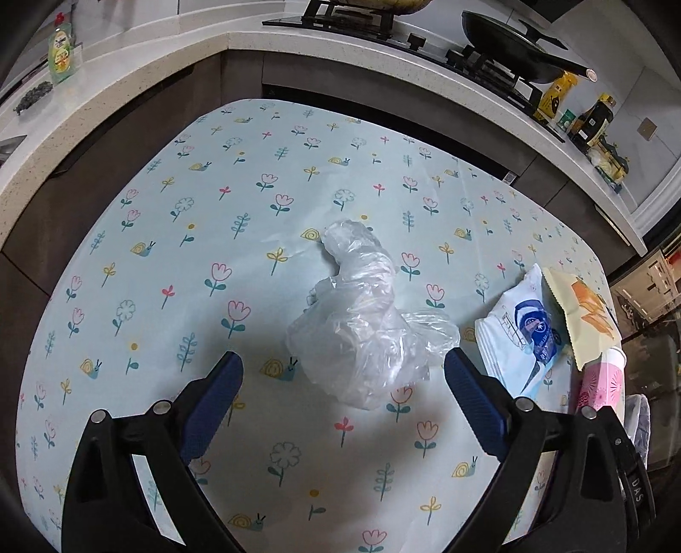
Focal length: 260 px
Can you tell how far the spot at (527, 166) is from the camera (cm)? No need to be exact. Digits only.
42
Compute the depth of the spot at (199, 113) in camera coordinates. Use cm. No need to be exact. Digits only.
38
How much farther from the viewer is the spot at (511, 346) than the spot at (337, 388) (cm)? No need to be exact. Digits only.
3
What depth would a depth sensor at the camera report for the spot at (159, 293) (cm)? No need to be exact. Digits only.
14
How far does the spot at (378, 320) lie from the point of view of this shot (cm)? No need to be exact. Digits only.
12
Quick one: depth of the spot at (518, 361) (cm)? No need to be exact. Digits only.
14
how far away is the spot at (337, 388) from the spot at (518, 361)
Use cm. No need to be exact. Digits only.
12
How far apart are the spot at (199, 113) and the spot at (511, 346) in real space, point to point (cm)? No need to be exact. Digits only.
58
